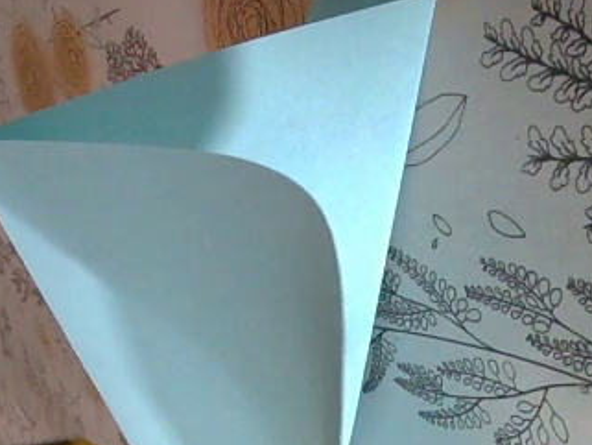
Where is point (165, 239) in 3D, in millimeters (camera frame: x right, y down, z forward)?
(-20, 3, 111)

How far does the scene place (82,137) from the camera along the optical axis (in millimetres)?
104

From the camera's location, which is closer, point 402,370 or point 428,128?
point 428,128

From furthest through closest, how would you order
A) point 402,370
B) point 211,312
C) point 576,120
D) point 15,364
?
point 15,364 → point 402,370 → point 211,312 → point 576,120

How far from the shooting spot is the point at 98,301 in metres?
0.120

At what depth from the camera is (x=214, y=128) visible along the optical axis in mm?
105

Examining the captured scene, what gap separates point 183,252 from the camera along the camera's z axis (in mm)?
112

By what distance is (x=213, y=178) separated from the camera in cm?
10.7

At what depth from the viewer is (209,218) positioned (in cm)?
10.9

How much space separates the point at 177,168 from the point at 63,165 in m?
0.017

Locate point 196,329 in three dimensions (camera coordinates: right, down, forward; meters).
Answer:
(-0.016, 0.018, 0.119)

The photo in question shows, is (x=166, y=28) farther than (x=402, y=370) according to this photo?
Yes

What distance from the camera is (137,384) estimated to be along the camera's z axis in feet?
0.423

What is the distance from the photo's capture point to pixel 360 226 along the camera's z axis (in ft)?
0.402

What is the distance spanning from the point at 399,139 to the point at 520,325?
3.6 cm

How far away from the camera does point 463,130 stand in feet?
0.365

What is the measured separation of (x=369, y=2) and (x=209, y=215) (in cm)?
4.0

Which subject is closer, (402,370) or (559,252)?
(559,252)

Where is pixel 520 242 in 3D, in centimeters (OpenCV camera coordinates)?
(3.4, 0.3, 10.7)

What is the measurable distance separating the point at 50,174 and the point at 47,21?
151mm

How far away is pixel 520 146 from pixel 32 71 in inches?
8.26

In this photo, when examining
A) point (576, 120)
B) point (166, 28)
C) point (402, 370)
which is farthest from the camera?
point (166, 28)

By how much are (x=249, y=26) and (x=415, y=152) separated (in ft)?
0.164
